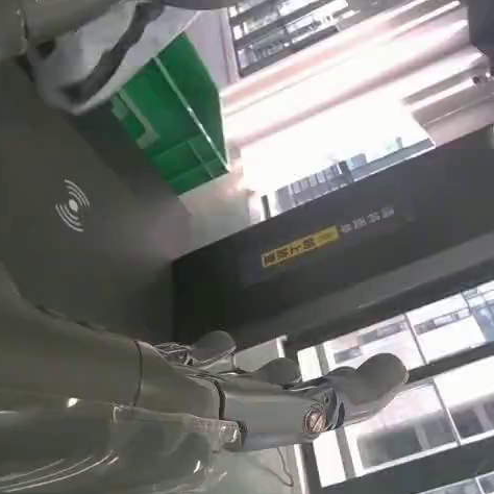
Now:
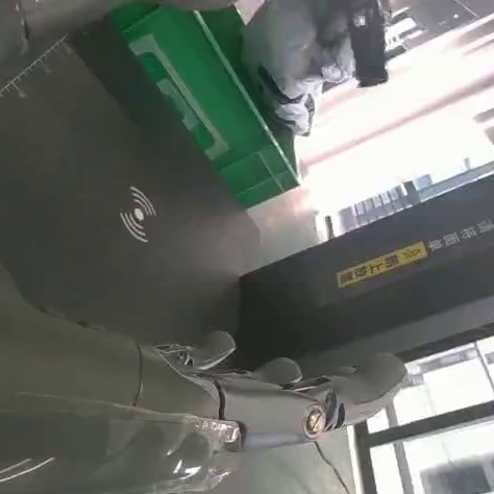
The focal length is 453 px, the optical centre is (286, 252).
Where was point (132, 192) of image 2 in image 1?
[67, 185]
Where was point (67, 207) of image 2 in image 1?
[3, 203]
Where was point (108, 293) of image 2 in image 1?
[48, 280]
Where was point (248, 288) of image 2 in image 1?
[179, 271]
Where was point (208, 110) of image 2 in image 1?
[138, 101]
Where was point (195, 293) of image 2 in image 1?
[130, 277]
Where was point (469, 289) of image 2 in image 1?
[373, 265]
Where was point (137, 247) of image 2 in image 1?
[73, 237]
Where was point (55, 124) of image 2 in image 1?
out of view
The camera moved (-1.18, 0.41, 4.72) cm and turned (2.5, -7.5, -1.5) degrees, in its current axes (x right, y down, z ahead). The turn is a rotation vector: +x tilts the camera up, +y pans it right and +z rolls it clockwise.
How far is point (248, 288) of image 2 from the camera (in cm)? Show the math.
Match in image 1: (179, 271)
Lens distortion: small
Corrected for the turn = (179, 271) rotated by (-2.5, 7.5, 1.5) degrees = (239, 288)
Shift in x = 239 - 248 = -9 px, too small to triangulate
Depth ~ 51.7 cm
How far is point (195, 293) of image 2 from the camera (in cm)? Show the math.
Match in image 1: (130, 277)
Lens distortion: small
Corrected for the turn = (130, 277) rotated by (-2.5, 7.5, 1.5) degrees = (193, 292)
Shift in x = 193 - 195 = -2 px, too small to triangulate
Depth ~ 44.2 cm
